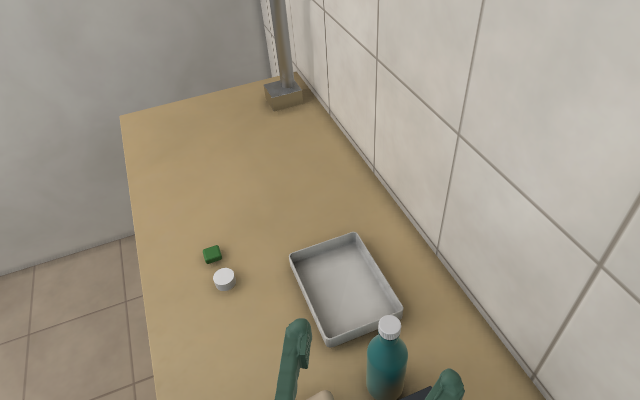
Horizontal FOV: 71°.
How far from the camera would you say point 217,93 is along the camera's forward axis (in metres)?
1.525

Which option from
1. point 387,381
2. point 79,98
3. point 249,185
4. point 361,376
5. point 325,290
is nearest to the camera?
point 387,381

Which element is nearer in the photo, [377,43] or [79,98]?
[377,43]

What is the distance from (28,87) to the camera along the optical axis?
167.3 cm

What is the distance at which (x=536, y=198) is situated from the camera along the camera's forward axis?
2.050ft

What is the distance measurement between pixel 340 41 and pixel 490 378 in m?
0.819

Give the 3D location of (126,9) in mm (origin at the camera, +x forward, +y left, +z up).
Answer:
(1629, 696, 685)

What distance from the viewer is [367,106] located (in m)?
1.090

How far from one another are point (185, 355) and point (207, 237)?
0.962ft

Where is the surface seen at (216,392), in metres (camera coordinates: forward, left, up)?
(0.796, 0.182, -0.338)

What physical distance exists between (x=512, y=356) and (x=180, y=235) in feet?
2.454

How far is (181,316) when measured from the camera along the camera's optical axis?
91.1cm

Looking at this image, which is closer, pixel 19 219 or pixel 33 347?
pixel 33 347

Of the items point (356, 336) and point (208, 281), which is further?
point (208, 281)

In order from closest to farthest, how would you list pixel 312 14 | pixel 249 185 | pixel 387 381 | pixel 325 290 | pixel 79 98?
pixel 387 381
pixel 325 290
pixel 249 185
pixel 312 14
pixel 79 98

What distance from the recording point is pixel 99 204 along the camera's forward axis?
2.106 meters

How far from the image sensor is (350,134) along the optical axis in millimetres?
1266

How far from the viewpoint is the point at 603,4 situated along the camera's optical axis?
44.7cm

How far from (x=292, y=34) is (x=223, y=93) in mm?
303

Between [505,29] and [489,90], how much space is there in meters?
0.091

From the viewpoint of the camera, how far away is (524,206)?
2.146 feet

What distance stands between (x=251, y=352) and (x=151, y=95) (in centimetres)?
136.9

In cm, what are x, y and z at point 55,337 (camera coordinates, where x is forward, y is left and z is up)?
(189.8, 110.8, -57.6)
